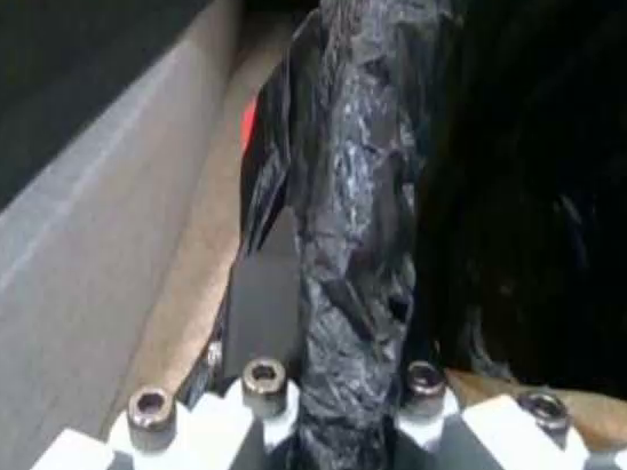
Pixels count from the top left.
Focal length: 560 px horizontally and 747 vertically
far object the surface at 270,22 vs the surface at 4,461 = surface at 270,22
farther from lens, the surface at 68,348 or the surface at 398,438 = surface at 68,348
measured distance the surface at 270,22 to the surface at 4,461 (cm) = 97
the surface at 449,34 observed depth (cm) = 10
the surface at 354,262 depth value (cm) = 9
